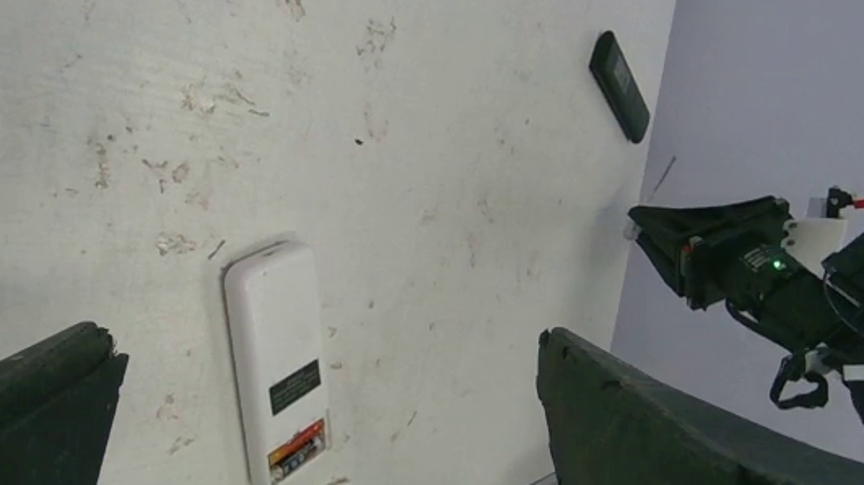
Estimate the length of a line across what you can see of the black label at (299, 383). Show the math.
Real size ≈ 3.2 cm
Edges: (270, 403), (318, 371)
Size in pixels = √((318 - 270)² + (403 - 371)²) = 58 px
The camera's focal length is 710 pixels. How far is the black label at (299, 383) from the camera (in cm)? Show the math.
Depth = focal length × real size / size in pixels = 710 × 3.2 / 58 = 39.2 cm
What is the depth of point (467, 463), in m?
0.587
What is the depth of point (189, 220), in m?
0.323
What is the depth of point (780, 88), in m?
0.763
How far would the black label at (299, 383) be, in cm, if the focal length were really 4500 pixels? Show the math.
Depth = focal length × real size / size in pixels = 4500 × 3.2 / 58 = 248.3 cm
